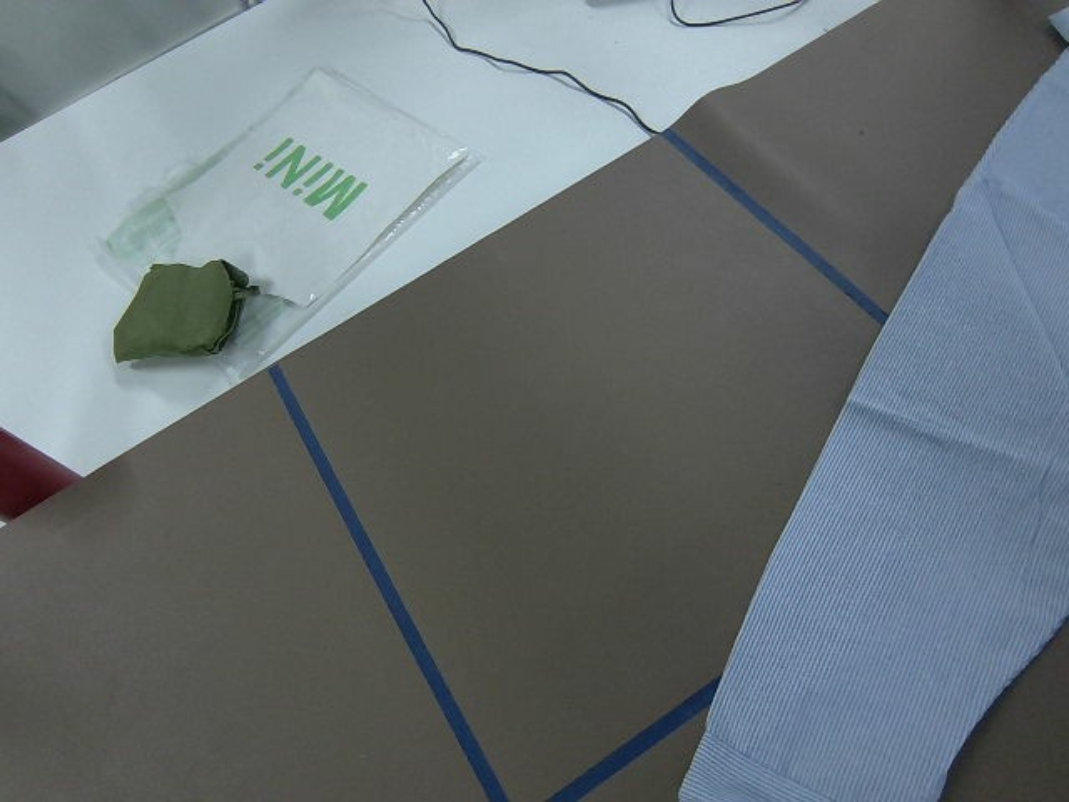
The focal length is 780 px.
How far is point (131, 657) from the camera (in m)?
0.541
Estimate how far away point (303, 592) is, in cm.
54.3
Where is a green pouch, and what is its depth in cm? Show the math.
Pixel: (184, 313)
Endpoints: (124, 314), (242, 304)
Span in the image = sqrt((242 - 124)**2 + (314 - 304)**2) = 118 px
Real span ~ 12.6 cm
Distance from the camera = focal length * real span / span in the image = 780 * 12.6 / 118 = 83.3 cm
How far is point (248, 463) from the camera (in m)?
0.603
